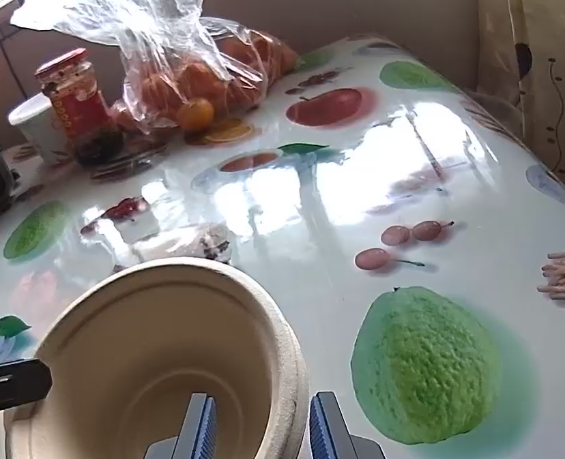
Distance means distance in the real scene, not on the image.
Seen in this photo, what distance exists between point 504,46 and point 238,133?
1.531ft

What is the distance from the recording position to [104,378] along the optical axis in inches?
6.78

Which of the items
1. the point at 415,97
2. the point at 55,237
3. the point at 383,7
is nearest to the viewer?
the point at 55,237

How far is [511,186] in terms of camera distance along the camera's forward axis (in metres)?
0.27

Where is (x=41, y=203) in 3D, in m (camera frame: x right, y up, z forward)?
(-0.269, 0.038, 0.420)

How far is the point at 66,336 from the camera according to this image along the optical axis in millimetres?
169

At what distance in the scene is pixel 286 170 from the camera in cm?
34.8

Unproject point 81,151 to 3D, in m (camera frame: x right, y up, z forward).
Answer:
(-0.233, 0.100, 0.450)

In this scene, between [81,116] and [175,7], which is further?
[175,7]

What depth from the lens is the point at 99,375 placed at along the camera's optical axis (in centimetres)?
17.2

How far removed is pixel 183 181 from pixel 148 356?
0.22m

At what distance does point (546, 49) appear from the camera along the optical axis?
1.242 feet

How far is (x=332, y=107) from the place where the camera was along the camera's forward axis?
427 millimetres

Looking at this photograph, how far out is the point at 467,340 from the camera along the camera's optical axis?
0.19m

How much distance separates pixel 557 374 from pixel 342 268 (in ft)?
0.45

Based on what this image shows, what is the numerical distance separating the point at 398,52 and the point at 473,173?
29.1 cm

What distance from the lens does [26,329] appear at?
0.876ft

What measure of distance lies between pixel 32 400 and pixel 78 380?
27 mm

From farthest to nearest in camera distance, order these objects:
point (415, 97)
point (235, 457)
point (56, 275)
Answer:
point (415, 97) > point (56, 275) > point (235, 457)

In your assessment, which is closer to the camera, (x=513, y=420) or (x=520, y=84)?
(x=513, y=420)

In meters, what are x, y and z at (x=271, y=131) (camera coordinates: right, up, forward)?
(-0.010, 0.098, 0.412)

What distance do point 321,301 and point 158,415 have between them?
109mm

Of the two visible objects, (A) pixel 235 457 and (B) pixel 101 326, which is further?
(B) pixel 101 326
